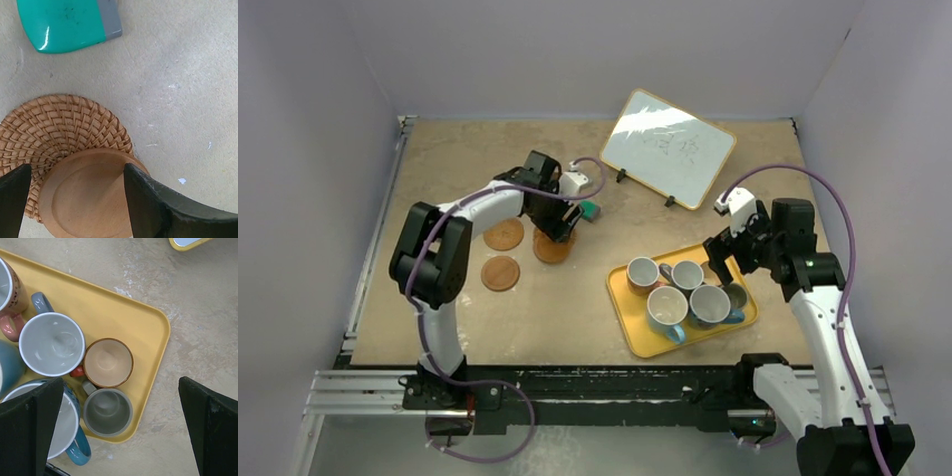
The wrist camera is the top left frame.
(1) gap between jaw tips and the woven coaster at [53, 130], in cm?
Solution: 3.1 cm.
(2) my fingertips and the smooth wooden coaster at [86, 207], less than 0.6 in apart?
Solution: No.
